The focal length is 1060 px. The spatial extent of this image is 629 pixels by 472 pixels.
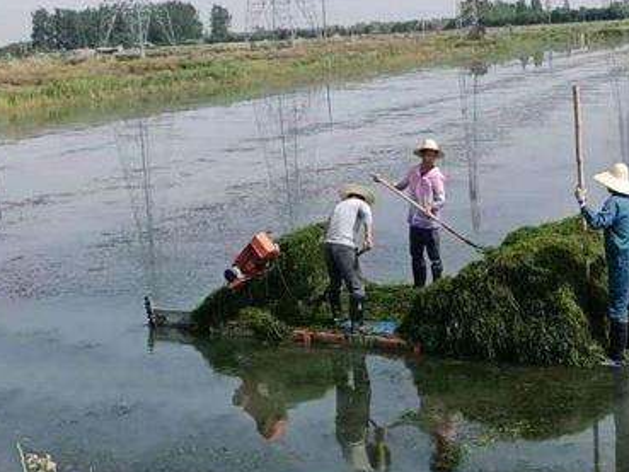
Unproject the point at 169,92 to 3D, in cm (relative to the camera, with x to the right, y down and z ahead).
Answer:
(-632, -625, 4626)

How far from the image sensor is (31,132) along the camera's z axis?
33891 millimetres

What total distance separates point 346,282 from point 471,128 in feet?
55.6

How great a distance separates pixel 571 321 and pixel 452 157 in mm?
12915

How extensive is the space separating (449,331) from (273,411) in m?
1.73

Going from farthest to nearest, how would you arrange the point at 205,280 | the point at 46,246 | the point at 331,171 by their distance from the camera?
the point at 331,171 → the point at 46,246 → the point at 205,280

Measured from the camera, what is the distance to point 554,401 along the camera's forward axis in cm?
806

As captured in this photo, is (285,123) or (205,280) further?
(285,123)

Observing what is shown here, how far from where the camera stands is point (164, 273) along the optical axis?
523 inches

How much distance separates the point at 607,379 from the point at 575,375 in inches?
10.7

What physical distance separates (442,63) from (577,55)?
7.49m

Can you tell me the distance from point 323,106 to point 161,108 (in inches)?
269

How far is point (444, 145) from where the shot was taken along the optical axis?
23.3 meters

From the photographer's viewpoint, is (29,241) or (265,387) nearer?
(265,387)

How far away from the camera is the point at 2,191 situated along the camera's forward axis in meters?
21.7

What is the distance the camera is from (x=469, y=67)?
53761mm

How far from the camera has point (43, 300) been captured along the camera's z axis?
1251cm

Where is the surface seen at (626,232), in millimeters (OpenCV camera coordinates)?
(2465, -27, 8256)

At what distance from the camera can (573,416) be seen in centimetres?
777

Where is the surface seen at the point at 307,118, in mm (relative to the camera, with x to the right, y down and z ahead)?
(-203, -3544, 31787)

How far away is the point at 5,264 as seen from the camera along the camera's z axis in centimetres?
1468

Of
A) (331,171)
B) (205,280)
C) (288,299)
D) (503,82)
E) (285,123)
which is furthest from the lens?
(503,82)

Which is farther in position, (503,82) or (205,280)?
(503,82)
